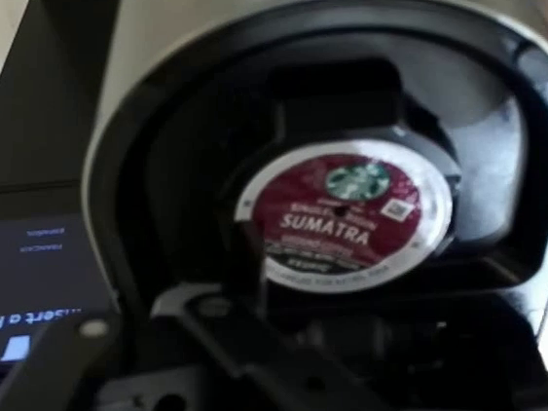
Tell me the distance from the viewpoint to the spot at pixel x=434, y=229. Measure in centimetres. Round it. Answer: 17 cm
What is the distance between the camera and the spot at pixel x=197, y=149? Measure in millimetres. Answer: 161 mm
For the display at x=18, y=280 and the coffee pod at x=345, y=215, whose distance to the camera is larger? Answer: the display
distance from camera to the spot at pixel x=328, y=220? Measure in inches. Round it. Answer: 7 in
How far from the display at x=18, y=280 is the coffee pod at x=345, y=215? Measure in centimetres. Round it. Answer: 13 cm
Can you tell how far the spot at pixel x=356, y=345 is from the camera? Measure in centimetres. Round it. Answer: 20 cm
